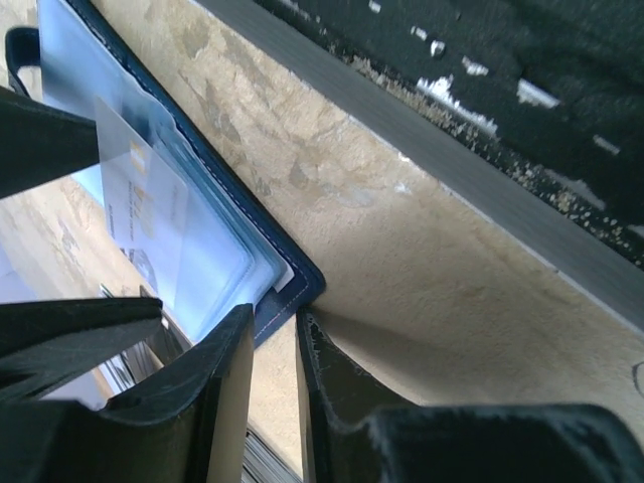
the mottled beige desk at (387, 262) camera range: 0.112 m.
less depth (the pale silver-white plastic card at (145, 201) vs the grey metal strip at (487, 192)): The grey metal strip.
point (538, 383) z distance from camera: 0.099 m.
